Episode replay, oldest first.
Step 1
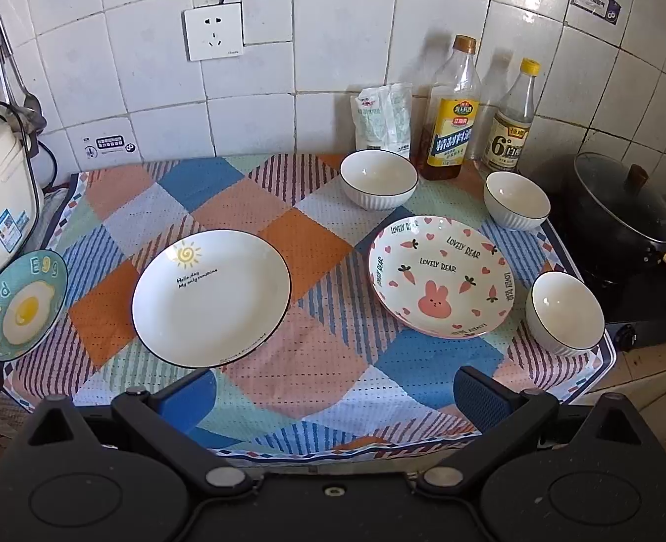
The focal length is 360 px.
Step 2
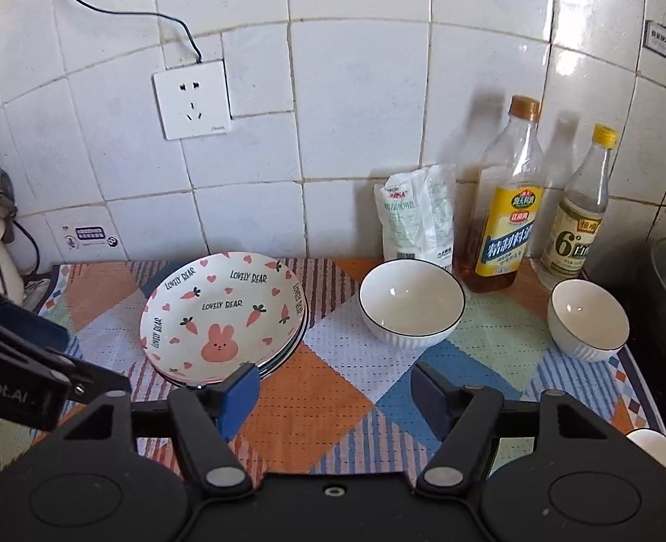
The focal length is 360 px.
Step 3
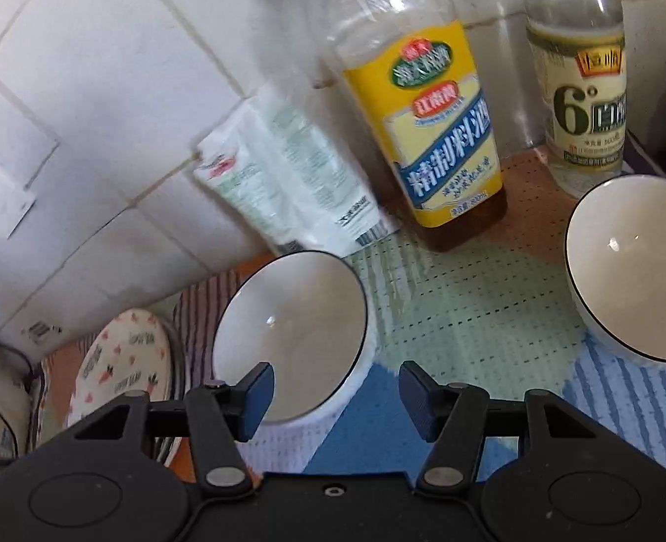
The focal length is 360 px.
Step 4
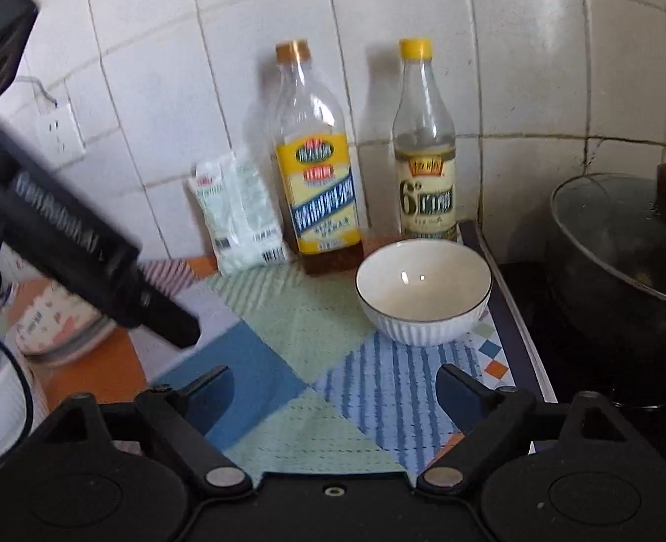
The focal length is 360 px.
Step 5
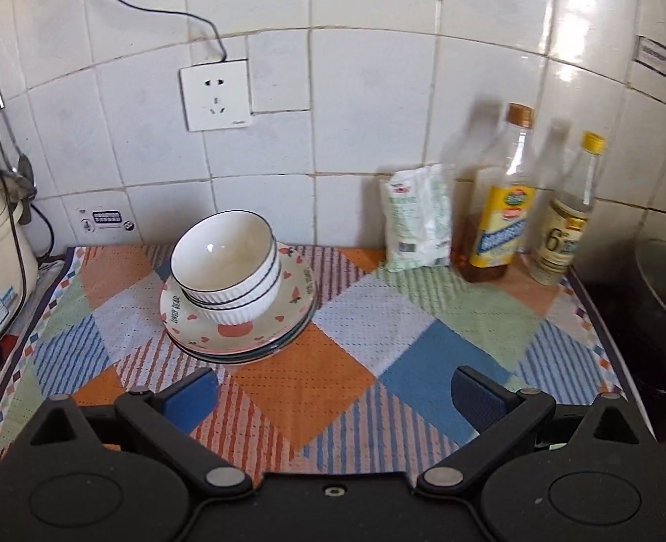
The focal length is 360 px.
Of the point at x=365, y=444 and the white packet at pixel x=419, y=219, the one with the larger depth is the white packet at pixel x=419, y=219.
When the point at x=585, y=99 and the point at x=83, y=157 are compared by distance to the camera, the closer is the point at x=585, y=99.
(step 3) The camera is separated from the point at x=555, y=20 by 14 cm.
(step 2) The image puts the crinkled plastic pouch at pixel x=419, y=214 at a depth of 44 cm.
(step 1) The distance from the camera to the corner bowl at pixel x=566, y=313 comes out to 42 cm.
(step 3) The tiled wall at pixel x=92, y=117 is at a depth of 23 cm.
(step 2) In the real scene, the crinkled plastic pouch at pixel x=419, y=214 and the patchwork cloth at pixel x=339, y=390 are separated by 23 cm, point to point.
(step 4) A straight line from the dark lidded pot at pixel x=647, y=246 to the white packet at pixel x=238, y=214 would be 49 cm long.
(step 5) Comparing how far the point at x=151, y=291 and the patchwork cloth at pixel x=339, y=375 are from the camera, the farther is the point at x=151, y=291.
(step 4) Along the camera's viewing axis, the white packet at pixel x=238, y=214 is 42 cm out.
